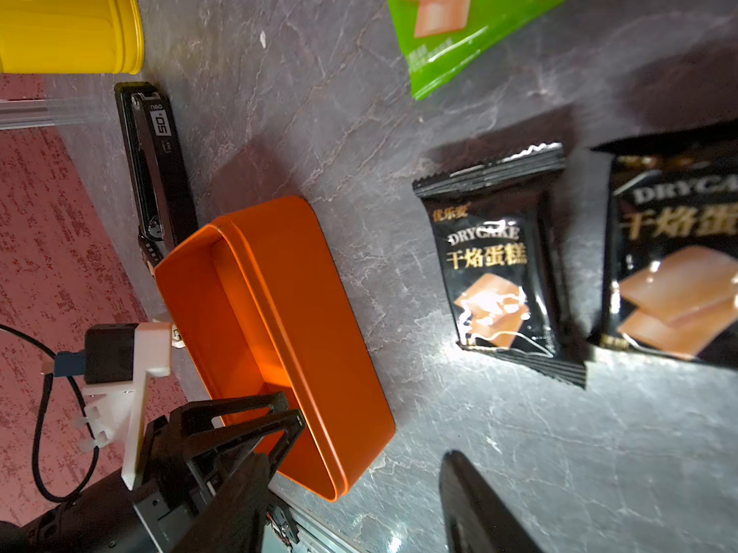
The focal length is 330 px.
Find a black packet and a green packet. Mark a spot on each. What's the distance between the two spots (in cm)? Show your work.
Black packet: at (487, 202), depth ≈ 12.2 cm
Green packet: at (448, 31), depth ≈ 10.9 cm
Difference across the image ≈ 5.3 cm
Depth difference = 12.2 - 10.9 = 1.3 cm
Straight-line distance = √(difference across the image² + depth difference²) = √(5.3² + 1.3²) = 5.5 cm
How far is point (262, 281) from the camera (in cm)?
17.9
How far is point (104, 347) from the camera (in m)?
0.201
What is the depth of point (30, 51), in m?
0.237
